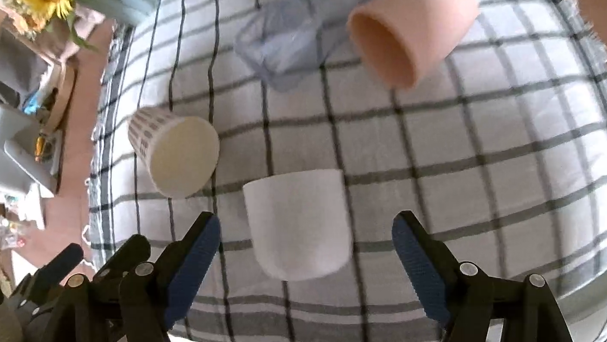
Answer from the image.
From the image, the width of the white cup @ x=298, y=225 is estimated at six centimetres.
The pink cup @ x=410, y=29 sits fifteen centimetres from the camera.
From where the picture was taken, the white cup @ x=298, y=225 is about fifteen centimetres away.
